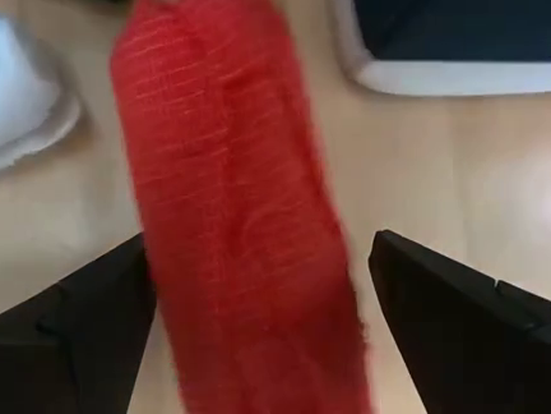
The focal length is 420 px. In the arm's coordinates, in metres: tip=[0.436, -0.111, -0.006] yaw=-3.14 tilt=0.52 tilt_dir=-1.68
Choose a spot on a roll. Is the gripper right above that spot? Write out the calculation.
Roll: at (239, 197)
Going straight down, the gripper lands at: (277, 254)
Offset right in the image ≈ -0.012 m
Offset up in the image ≈ 0.013 m
Image right, in the arm's axes = (cos(yaw), sin(yaw)) = (cos(-3.14), sin(-3.14)) = (-1.000, -0.002)
Image up, in the arm's axes = (-sin(yaw), cos(yaw)) = (0.002, -1.000)
Move = offset right · image right + offset up · image up = -0.012 · (-1.000, -0.002) + 0.013 · (0.002, -1.000) = (0.012, -0.013) m
Goal = tip + move = (0.436, -0.111) + (0.012, -0.013) = (0.448, -0.124) m
Length of the move = √(0.012² + (-0.013)²) = 0.018 m
Lined up (within 0.02 m)? 0.018 < 0.02, so yes
